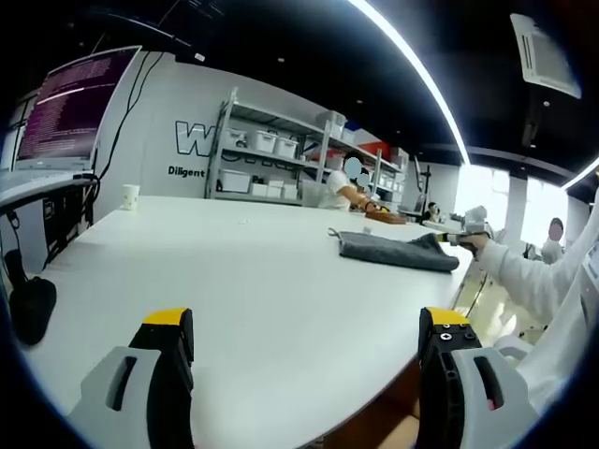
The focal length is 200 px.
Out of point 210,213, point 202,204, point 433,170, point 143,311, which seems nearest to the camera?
point 143,311

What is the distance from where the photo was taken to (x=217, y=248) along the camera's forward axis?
0.369 m

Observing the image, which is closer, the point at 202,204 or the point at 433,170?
the point at 202,204

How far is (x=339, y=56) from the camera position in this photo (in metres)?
2.214

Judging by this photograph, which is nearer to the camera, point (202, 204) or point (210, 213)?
point (210, 213)

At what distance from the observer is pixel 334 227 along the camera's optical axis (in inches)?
32.17

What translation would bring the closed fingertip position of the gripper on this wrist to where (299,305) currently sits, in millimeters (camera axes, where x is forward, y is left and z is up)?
(107, 2, -51)

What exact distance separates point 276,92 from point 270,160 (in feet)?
4.211

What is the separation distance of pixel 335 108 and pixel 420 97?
180.4 cm

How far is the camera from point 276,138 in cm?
242.8

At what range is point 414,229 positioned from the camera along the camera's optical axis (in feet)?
4.337

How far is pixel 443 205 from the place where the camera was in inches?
195.71

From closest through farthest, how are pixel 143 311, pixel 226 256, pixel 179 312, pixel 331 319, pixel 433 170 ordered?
pixel 179 312 < pixel 143 311 < pixel 331 319 < pixel 226 256 < pixel 433 170

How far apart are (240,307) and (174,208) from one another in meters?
0.661

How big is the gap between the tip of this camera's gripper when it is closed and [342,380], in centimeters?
8.4

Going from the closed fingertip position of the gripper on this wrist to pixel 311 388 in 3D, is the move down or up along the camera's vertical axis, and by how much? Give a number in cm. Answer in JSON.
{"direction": "down", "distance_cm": 7.4}

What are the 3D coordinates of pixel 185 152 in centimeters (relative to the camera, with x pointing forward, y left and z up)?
(220.1, 158.3, 95.0)

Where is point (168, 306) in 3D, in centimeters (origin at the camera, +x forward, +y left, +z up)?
(16.3, 14.6, -9.0)

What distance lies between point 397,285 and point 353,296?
0.113m

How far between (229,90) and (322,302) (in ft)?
10.334

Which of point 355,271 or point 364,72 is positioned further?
point 364,72

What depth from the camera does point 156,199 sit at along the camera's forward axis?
0.782 meters

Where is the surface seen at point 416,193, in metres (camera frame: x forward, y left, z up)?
(5.198, -3.376, 0.909)

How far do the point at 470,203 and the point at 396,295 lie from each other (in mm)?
6287

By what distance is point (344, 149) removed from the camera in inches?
135.26

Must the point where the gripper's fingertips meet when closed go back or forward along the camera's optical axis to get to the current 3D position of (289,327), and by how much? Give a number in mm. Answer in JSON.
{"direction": "forward", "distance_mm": 60}

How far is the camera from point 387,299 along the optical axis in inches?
10.58
